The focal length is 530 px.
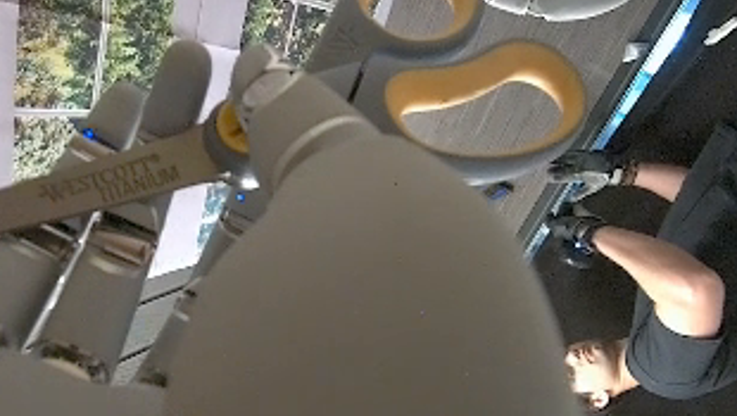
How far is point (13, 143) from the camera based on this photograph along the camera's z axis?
616 mm

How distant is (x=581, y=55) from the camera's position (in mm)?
2053

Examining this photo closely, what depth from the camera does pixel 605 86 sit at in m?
2.03

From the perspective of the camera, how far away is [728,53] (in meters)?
1.88

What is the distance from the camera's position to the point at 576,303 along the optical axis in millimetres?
2199

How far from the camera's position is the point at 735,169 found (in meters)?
1.50

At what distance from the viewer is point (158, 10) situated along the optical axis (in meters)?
0.74

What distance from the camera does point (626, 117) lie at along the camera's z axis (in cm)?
202.4

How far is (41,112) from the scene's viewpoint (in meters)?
0.64
